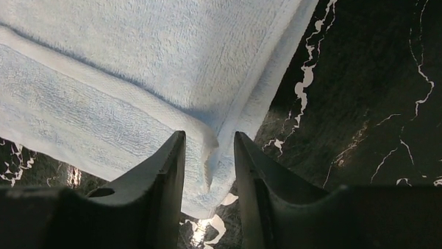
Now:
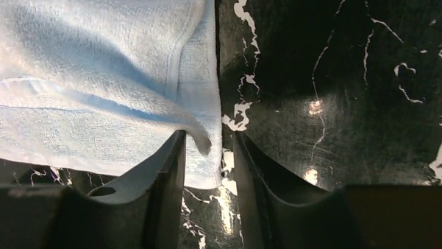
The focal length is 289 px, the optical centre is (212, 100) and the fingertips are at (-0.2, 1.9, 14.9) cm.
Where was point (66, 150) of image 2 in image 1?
[53, 138]
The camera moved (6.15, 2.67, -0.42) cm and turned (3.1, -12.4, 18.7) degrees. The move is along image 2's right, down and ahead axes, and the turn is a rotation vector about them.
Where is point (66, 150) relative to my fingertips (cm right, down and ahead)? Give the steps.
Same point in image 1: (53, 138)
Lens distortion: small
With the camera's turn undone = (53, 138) rotated by (-3.1, 12.4, -18.7) degrees = (145, 186)
Shift in x = 145 - 66 = 79 px
Pixels from centre = 145 - 212 = -67 px
Depth = (focal length * move right - pixels from centre * move ahead) / shift = (289 * 6.15 - (-67) * (-0.42)) / 79 = (1777.35 - 28.14) / 79 = 1749.21 / 79 = 22.1 cm
Right of the camera = (x - centre x) * depth / focal length = (66 - 212) * 22.1 / 289 = -11.2 cm
Down from the camera = (y - centre y) * depth / focal length = (150 - 100) * 22.1 / 289 = 3.8 cm
From the fingertips = (right, down, depth) - fingertips = (-11.2, 3.8, 22.1) - (-0.2, 1.9, 14.9) = (-11.0, 1.9, 7.2) cm
If I closed now, would that point be between the fingertips? no
